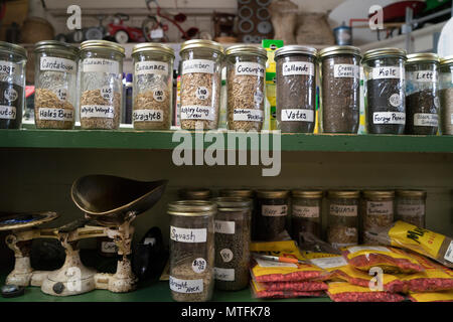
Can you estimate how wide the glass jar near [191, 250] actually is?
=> 7.8 cm.
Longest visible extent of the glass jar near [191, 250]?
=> 18.1 cm.
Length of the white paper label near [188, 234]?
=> 6.3 cm.
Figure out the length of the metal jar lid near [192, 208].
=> 8.8 cm.
